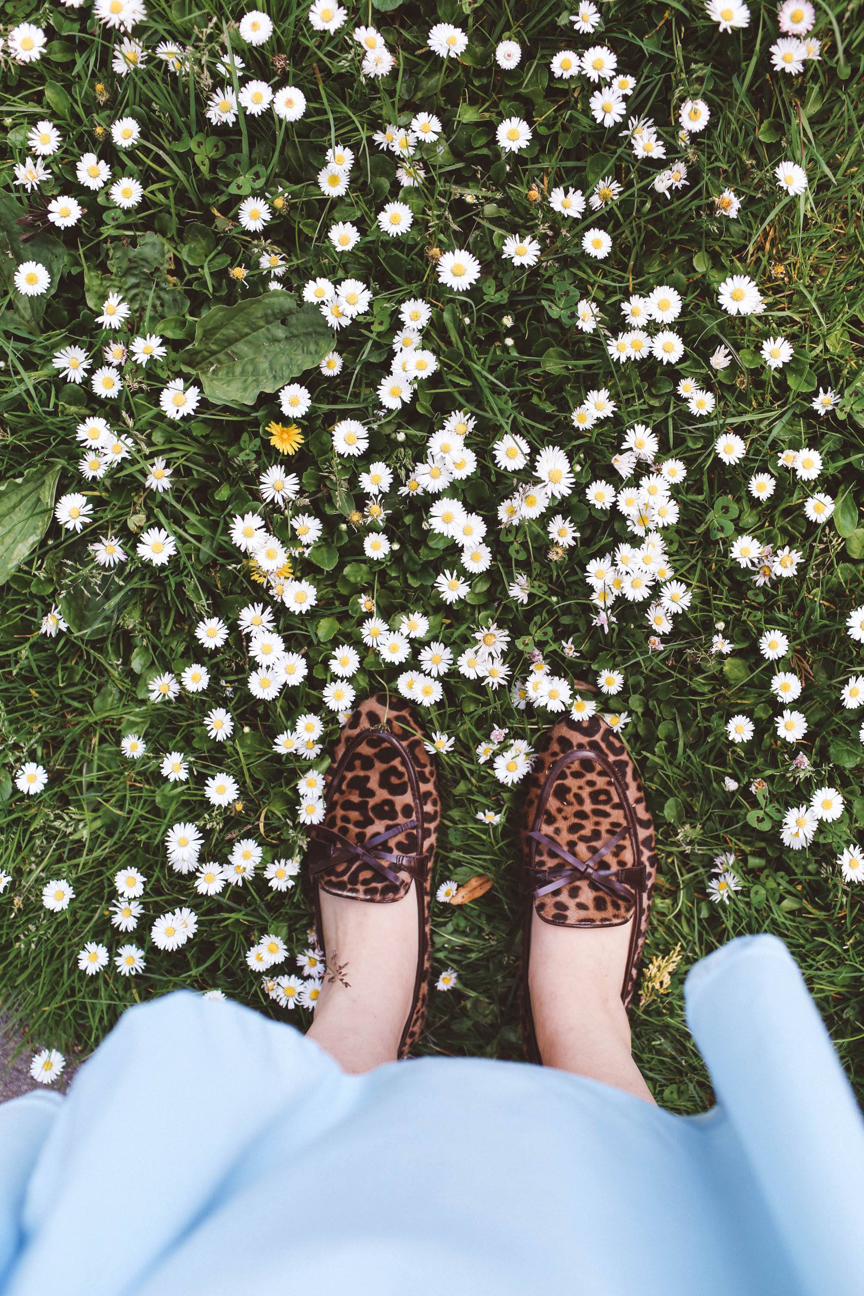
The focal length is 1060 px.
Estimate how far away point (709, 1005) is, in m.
0.488
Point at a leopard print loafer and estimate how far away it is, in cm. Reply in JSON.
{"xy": [380, 826], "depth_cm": 75.8}
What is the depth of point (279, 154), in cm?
70.4
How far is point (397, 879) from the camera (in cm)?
75.3
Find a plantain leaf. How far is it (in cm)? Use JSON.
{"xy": [255, 346], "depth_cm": 71.1}
